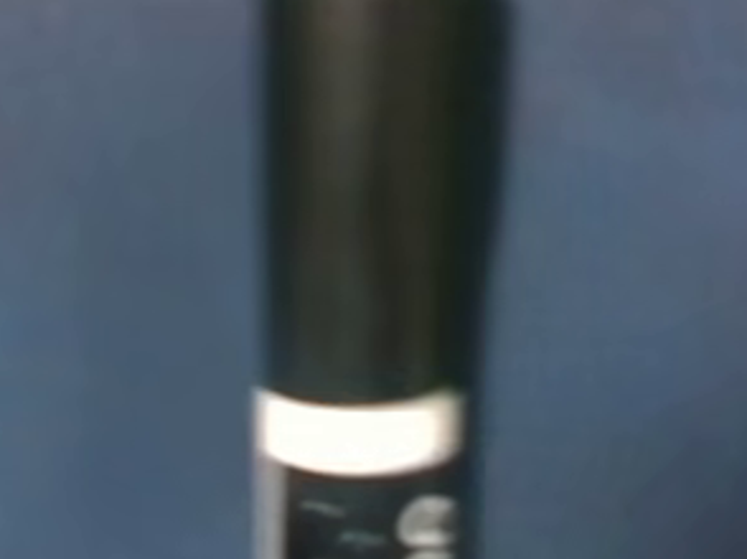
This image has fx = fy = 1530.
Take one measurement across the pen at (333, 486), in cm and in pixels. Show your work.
True span ≈ 1.6 cm
Edges: (258, 485), (461, 490)
Apparent span = √((461 − 258)² + (490 − 485)²) = 203 px
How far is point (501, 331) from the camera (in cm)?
12.6
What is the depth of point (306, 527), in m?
0.12
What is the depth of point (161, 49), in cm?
12.1
